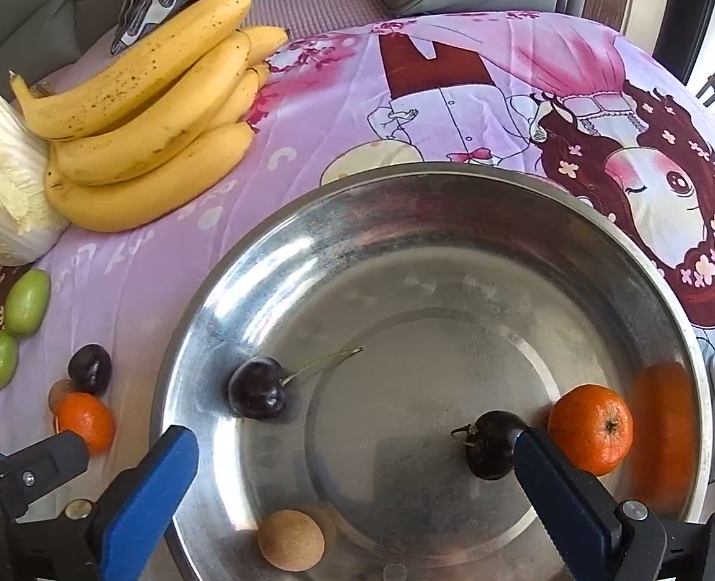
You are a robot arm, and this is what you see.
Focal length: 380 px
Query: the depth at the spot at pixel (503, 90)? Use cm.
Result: 24 cm.
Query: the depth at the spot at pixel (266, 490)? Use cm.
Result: 15 cm.
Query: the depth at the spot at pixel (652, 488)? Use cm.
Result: 11 cm.
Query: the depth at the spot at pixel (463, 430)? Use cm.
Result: 15 cm.
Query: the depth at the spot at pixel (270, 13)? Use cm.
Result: 38 cm.
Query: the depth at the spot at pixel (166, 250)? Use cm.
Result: 22 cm.
